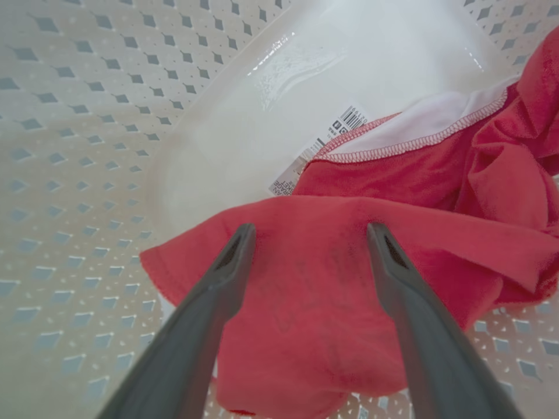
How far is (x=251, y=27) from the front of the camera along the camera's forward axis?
19.9 cm

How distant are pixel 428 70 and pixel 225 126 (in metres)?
0.165

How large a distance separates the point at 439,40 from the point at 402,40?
0.091 feet

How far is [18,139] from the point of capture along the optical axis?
0.430 feet

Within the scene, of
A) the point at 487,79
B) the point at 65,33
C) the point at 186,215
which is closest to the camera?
the point at 65,33

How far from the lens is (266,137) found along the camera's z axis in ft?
0.769

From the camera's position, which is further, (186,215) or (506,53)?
(186,215)

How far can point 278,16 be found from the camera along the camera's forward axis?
206 mm

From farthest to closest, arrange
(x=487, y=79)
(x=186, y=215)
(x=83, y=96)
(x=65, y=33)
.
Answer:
(x=186, y=215)
(x=487, y=79)
(x=83, y=96)
(x=65, y=33)

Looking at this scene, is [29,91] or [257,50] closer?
[29,91]

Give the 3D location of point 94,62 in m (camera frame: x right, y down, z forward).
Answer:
(-0.087, -0.070, 0.142)

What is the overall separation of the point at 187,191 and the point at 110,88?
9.7 centimetres

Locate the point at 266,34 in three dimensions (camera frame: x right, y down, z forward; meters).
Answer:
(-0.009, -0.129, 0.213)

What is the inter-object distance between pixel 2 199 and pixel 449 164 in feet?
0.701

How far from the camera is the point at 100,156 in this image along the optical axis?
179mm

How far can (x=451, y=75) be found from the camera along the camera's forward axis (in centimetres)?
20.0

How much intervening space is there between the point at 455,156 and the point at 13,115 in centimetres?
21.2

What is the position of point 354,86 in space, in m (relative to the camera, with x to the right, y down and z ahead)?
(0.061, -0.099, 0.225)

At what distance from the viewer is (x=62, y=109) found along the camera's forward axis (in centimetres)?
14.4

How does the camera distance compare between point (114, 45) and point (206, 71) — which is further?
point (206, 71)

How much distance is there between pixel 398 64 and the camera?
0.714ft

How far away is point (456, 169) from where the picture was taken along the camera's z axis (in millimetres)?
150

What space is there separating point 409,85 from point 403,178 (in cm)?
10.7
